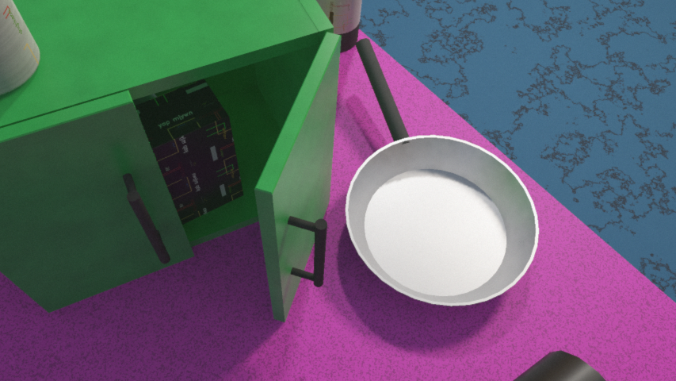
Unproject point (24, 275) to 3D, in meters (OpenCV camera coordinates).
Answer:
(-0.318, 0.086, 0.569)

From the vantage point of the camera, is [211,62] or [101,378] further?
[101,378]

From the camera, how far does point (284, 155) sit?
0.43 metres

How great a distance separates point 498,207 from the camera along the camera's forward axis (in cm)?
74.9

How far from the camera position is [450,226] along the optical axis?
732 mm

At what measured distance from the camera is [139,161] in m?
0.51

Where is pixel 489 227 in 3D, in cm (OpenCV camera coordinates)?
(19.9, 4.8, 73.4)

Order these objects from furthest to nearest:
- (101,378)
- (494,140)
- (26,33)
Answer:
1. (494,140)
2. (101,378)
3. (26,33)

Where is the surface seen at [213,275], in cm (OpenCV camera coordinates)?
(-15.2, 10.3, 68.6)

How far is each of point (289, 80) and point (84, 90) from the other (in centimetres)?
25.3

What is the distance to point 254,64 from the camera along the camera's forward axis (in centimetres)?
79.4

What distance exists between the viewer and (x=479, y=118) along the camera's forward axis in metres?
1.73

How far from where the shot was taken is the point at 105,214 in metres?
0.55

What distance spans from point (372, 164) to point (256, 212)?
0.16 m

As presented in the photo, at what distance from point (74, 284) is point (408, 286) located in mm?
385

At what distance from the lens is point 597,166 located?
1652 millimetres

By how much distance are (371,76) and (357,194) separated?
180 mm

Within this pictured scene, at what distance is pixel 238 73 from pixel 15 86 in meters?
0.38

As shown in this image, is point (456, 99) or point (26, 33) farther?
point (456, 99)

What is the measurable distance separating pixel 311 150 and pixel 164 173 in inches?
7.38

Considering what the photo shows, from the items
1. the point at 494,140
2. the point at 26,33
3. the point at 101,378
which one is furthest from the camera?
the point at 494,140

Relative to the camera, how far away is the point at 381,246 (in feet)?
2.34
